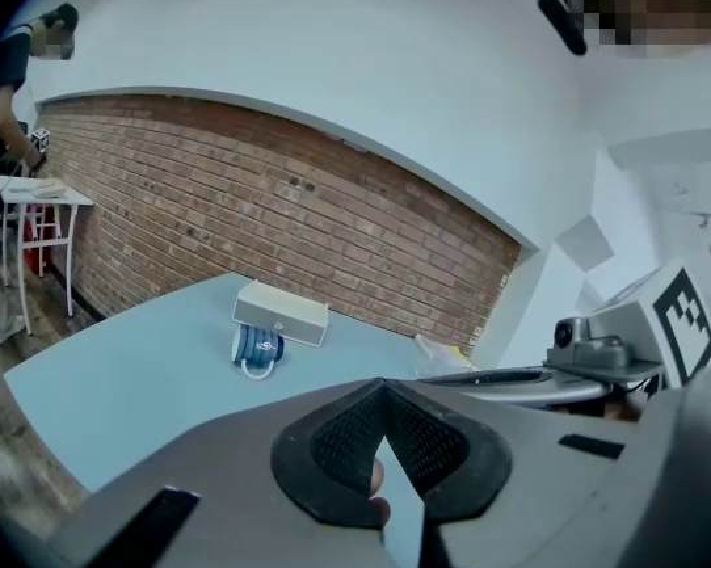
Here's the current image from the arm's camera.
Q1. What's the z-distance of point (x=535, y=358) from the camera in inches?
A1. That's 29.0 inches.

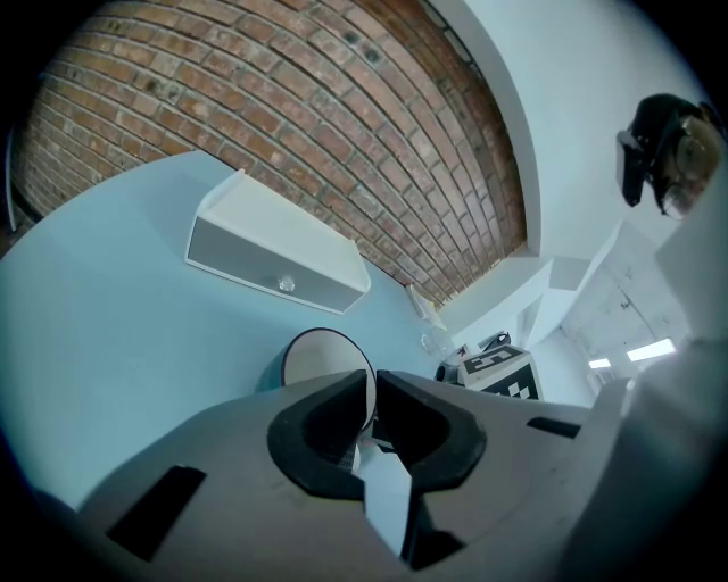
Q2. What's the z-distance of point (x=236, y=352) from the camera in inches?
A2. That's 5.5 inches.

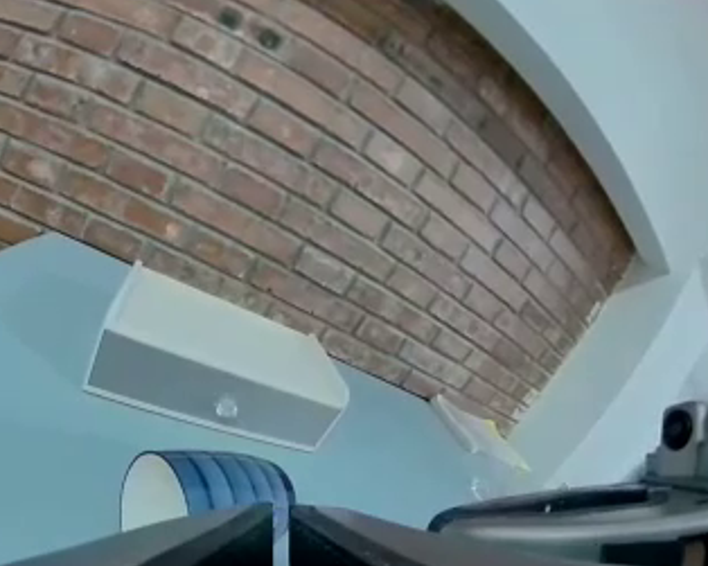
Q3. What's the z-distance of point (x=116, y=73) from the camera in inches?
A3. That's 16.4 inches.

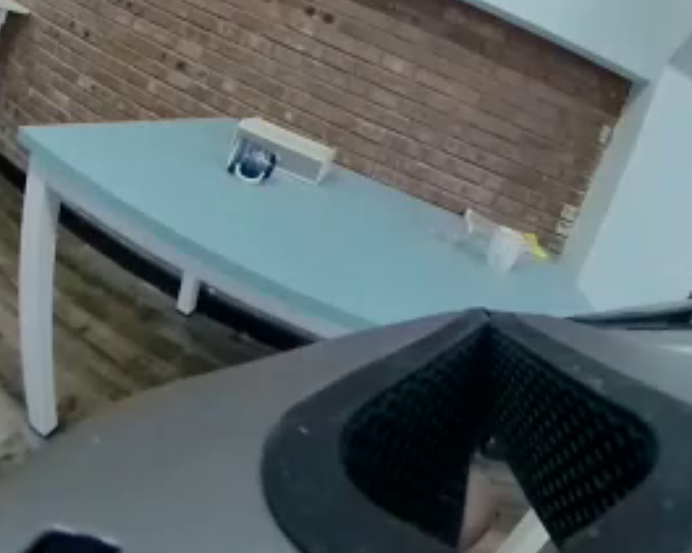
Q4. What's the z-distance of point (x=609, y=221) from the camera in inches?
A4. That's 38.8 inches.

